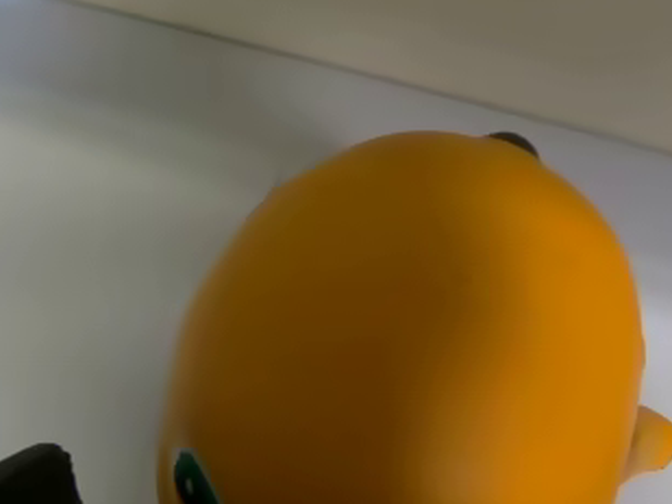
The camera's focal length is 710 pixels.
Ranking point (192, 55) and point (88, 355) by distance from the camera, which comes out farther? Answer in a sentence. Of point (192, 55) and point (88, 355), the more distant from the viewpoint is point (192, 55).
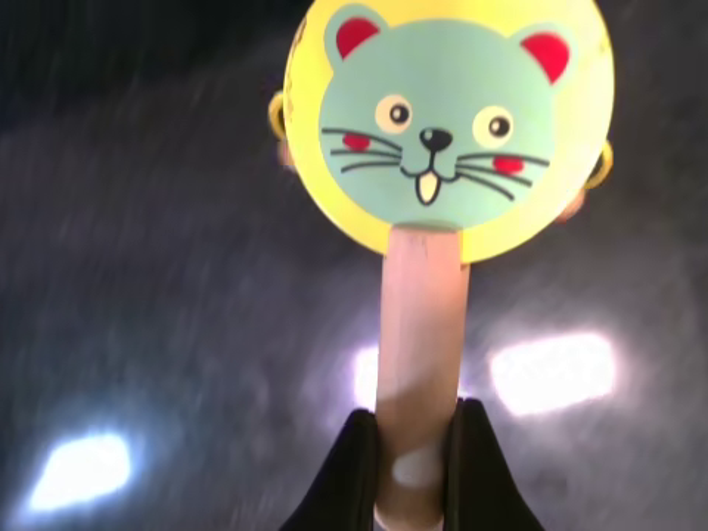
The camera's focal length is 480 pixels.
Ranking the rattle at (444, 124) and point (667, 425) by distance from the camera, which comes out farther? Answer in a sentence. Of the rattle at (444, 124) and point (667, 425), the more distant from the viewpoint is point (667, 425).
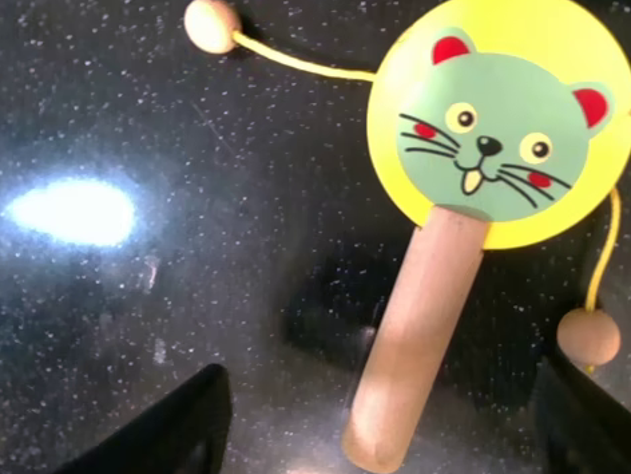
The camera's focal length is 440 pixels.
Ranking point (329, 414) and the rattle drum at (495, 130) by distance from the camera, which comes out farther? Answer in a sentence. Of point (329, 414) and the rattle drum at (495, 130), the more distant from the viewpoint is point (329, 414).
